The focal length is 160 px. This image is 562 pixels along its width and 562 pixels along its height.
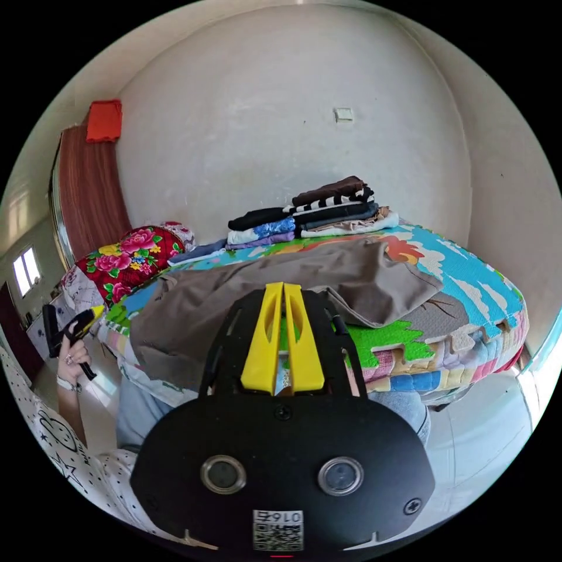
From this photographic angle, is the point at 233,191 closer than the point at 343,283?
No

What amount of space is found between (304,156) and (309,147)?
9.0 cm

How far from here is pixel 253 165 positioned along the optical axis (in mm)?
1159

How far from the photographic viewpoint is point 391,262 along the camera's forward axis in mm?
412

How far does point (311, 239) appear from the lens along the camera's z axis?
0.956 meters

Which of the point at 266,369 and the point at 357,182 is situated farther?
the point at 357,182

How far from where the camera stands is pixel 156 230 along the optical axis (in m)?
1.208

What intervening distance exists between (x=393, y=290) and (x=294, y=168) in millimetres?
1280

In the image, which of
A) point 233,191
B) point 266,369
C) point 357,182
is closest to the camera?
point 266,369

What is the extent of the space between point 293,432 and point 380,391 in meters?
0.290

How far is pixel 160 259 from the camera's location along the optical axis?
1100mm

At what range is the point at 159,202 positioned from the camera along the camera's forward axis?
1.385 metres

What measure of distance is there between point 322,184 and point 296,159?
0.298 meters

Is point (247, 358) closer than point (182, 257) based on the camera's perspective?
Yes

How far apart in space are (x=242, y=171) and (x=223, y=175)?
18.0 centimetres

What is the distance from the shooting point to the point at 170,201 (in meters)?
1.374

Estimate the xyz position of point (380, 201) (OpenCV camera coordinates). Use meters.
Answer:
(0.857, -0.741, 1.169)

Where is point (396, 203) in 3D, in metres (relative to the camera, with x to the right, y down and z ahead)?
(1.015, -0.736, 1.144)

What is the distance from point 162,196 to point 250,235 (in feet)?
4.270

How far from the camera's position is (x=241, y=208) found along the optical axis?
1.379m

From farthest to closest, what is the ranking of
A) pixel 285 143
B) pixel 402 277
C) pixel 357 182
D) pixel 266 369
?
pixel 285 143 → pixel 357 182 → pixel 402 277 → pixel 266 369

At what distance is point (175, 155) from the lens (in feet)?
3.634

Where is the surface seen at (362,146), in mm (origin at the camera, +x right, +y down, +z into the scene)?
(649, -1126, 946)
